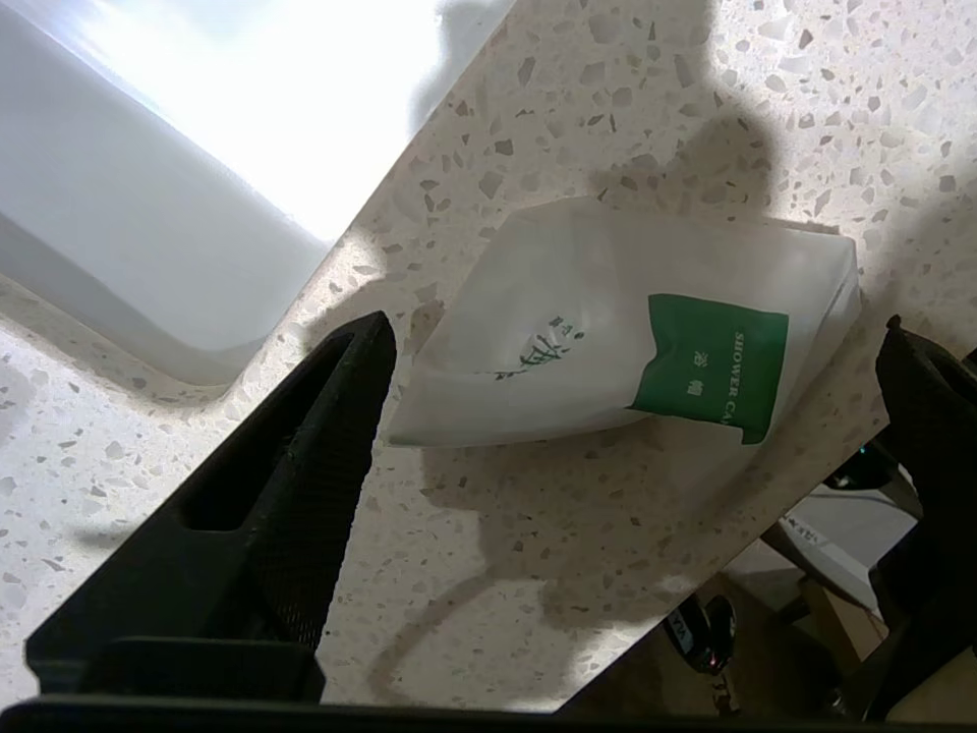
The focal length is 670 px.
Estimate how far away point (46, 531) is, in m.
0.167
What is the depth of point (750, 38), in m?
0.126
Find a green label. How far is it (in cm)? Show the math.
Position in the image: (710, 375)
Edges: (699, 419), (721, 302)
Size in pixels = sqrt((721 - 699)^2 + (419 - 302)^2) = 119 px
Physical size: about 2.1 cm
Depth = focal length * physical size / size in pixels = 670 * 2.1 / 119 = 11.8 cm
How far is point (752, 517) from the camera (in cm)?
17.4
